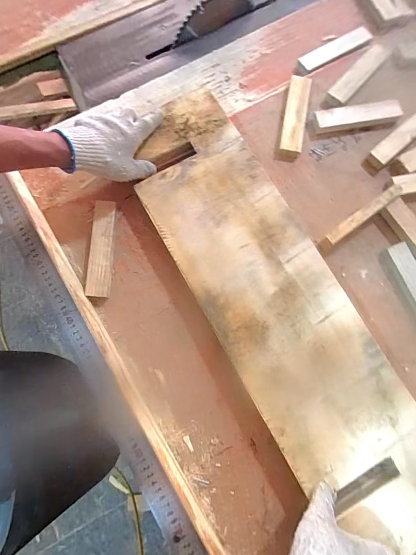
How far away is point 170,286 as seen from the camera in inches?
18.59

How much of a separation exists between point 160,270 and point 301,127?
34.7 centimetres

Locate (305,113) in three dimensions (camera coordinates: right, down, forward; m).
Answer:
(0.174, -0.292, 0.522)

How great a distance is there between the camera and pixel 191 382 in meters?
0.441

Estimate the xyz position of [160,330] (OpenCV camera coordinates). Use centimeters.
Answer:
(-7.4, 8.4, 46.1)

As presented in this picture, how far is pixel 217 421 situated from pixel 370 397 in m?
0.217

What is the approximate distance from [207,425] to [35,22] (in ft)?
2.675

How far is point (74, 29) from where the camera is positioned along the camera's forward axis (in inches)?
23.00

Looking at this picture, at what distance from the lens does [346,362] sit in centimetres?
41.8

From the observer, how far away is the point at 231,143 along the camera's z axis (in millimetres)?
481

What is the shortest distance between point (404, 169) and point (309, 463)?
0.497 meters

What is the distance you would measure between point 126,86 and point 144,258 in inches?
14.06

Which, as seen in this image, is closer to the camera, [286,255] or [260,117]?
[286,255]

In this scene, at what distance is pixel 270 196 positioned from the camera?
1.520 feet

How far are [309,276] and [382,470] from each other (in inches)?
11.51

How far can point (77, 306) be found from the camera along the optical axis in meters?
0.415

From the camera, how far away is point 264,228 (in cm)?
45.4

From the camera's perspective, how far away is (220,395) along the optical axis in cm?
43.3

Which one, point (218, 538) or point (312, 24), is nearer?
point (218, 538)

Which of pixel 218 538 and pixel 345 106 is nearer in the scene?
pixel 218 538

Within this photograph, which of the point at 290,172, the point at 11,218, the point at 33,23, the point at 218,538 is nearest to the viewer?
the point at 218,538

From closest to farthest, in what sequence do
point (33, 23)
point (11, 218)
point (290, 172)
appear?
point (11, 218) < point (290, 172) < point (33, 23)

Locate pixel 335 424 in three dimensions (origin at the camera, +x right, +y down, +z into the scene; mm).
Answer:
(175, 200, 400)
